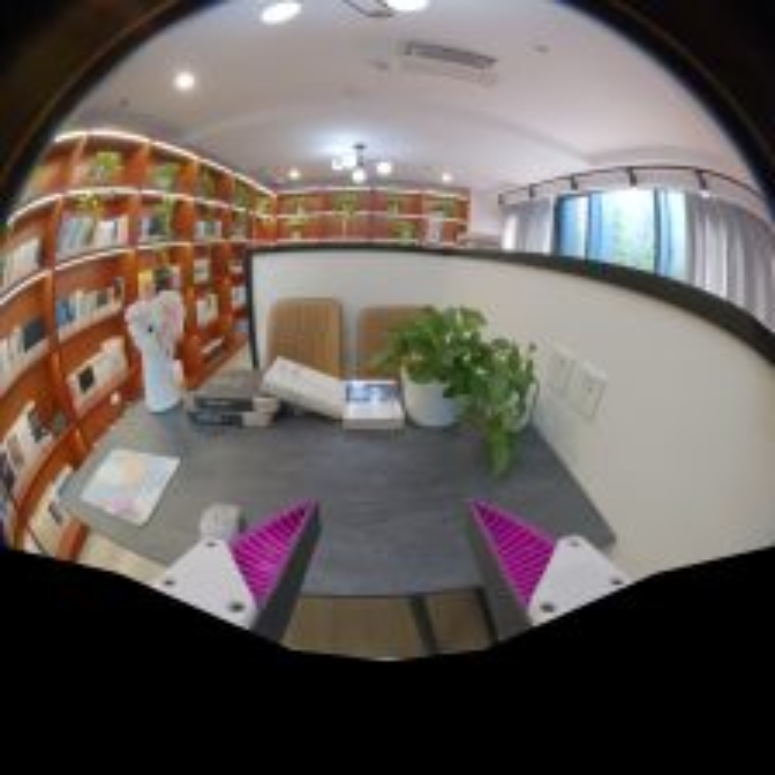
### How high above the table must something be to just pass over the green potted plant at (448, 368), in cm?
Its top is 27.0 cm up.

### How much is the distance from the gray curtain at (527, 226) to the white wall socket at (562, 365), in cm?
About 402.3 cm.

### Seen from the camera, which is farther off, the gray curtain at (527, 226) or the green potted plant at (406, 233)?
The green potted plant is further away.

